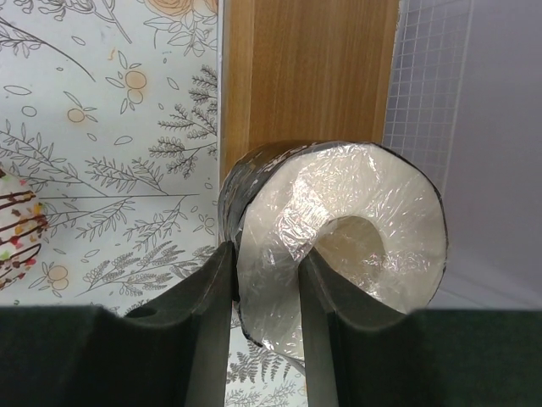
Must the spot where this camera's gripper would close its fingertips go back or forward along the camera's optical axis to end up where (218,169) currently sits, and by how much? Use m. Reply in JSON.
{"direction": "forward", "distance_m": 0.108}

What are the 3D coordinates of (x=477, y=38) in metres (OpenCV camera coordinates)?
(0.194, -0.159, 0.310)

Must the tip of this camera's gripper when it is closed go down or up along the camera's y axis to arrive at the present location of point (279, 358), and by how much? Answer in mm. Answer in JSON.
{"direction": "down", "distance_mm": 139}

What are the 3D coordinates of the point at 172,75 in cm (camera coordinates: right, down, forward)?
(-6.7, -8.9, 22.2)

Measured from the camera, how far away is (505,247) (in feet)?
0.989

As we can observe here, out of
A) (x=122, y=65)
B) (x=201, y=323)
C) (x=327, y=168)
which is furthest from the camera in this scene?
(x=122, y=65)

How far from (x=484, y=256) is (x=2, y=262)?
0.369 m

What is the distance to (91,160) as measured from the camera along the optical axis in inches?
8.02

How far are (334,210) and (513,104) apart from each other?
0.268 meters

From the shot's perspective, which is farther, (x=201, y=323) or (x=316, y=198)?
(x=316, y=198)

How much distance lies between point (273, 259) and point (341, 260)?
0.030 meters

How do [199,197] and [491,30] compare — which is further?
[491,30]

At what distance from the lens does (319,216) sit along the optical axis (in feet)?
0.432

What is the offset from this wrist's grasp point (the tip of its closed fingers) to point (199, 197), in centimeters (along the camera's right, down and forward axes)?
(-5.3, -2.6, 10.4)

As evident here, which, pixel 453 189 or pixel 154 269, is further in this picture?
pixel 453 189

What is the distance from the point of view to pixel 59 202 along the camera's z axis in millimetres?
198

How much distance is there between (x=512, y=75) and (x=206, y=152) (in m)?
0.280

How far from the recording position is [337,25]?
28.4 centimetres

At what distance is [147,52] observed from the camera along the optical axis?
0.689 feet

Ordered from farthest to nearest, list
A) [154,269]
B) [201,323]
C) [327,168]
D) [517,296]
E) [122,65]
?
[517,296] → [154,269] → [122,65] → [327,168] → [201,323]

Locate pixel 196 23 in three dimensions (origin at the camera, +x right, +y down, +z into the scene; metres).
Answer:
(-0.051, -0.125, 0.224)

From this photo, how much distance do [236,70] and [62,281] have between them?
0.600 ft

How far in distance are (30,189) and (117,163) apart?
0.053 meters

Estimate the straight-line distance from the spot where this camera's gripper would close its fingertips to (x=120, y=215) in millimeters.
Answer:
123

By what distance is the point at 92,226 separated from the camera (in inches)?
8.34

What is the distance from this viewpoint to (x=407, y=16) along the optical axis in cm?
33.8

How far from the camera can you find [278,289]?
0.134m
